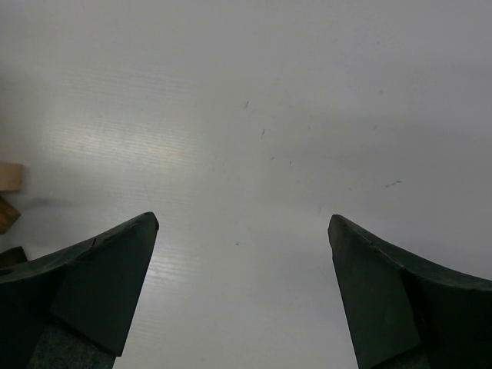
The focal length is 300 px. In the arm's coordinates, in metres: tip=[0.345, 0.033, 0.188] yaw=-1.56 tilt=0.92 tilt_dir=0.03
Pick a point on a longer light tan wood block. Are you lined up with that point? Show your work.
Longer light tan wood block: at (11, 172)
Going straight down, the gripper lands at: (254, 207)
Error right in the image ≈ -0.261 m
Error up in the image ≈ 0.039 m
Image right, in the arm's axes = (cos(yaw), sin(yaw)) = (cos(-1.56), sin(-1.56)) = (0.011, -1.000)
Image up, in the arm's axes = (-sin(yaw), cos(yaw)) = (1.000, 0.011)
Move = error right × image right + error up × image up = -0.261 × (0.011, -1.000) + 0.039 × (1.000, 0.011) = (0.036, 0.261) m
New position = tip + move = (0.345, 0.033) + (0.036, 0.261) = (0.381, 0.294) m
Distance to move = √(0.036² + 0.261²) = 0.263 m
Lined up (within 0.02 m)? 0.263 ≥ 0.02, so no
